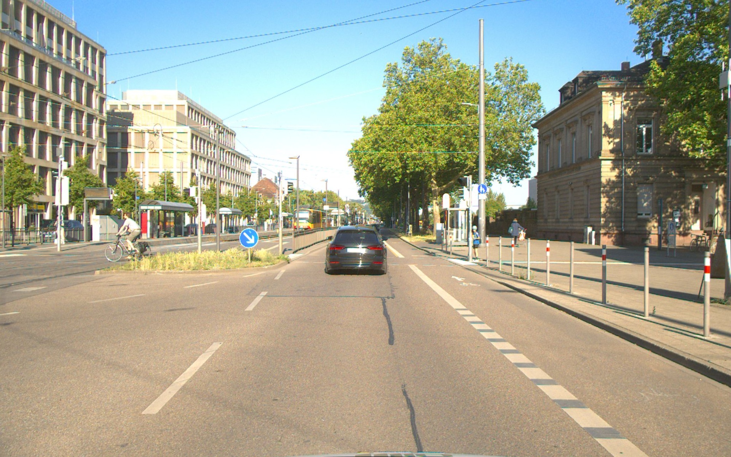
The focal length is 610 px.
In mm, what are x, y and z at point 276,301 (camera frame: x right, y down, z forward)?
(-1882, 1463, 12250)

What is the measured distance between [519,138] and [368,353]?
56683mm

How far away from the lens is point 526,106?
57765 millimetres

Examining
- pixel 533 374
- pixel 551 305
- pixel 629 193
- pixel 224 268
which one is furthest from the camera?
pixel 629 193

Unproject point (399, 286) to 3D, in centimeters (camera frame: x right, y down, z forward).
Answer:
(70, 148, 1556)

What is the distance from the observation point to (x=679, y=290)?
13860 mm

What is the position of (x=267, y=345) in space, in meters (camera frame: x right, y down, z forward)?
(-1.32, 1.47, 7.82)

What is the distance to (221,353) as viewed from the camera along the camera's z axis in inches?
291

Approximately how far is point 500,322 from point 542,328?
0.76 m

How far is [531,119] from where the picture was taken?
58347 millimetres

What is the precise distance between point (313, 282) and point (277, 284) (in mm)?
1114

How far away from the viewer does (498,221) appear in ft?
242

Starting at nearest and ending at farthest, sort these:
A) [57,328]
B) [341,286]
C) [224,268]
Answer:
[57,328] < [341,286] < [224,268]

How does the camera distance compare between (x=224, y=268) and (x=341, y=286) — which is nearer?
(x=341, y=286)

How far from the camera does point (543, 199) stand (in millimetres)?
52851

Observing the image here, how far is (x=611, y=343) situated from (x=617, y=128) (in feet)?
111

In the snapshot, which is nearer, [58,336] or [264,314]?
[58,336]

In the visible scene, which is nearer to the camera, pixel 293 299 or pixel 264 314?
pixel 264 314

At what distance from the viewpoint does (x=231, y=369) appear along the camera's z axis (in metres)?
6.68

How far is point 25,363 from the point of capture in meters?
6.70

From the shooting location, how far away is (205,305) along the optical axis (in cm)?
1150

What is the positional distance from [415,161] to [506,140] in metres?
10.4

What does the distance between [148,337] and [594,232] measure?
3601cm
